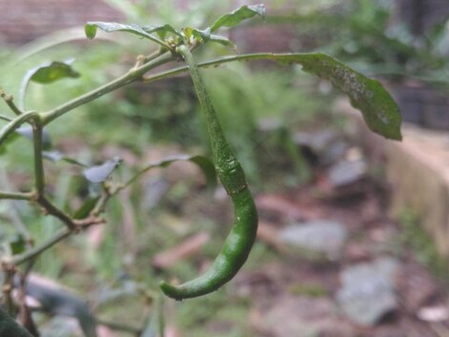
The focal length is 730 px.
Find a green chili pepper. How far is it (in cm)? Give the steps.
Pixel: (236, 194)
Opposite edges: (187, 47), (223, 282)
Span in pixels = sqrt((223 - 187)^2 + (282 - 47)^2) = 238 px
True span ≈ 7.7 cm
Depth = focal length * true span / span in pixels = 730 * 7.7 / 238 = 23.6 cm
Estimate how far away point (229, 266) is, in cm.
23.4
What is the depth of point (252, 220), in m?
0.23
